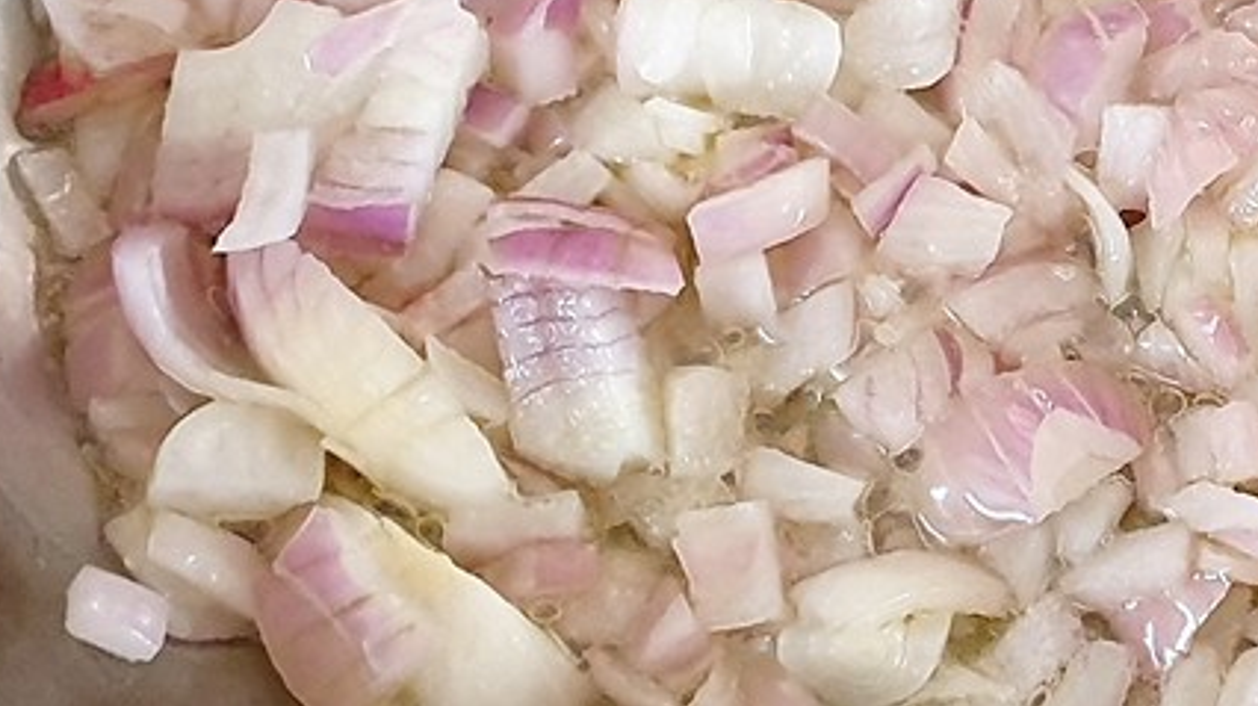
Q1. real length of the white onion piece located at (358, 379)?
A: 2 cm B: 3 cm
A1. B

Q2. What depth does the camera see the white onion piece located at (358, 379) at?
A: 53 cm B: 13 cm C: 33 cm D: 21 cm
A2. C

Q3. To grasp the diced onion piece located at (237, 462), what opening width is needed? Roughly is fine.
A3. 1 cm.

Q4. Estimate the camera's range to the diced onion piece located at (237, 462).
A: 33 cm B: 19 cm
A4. A

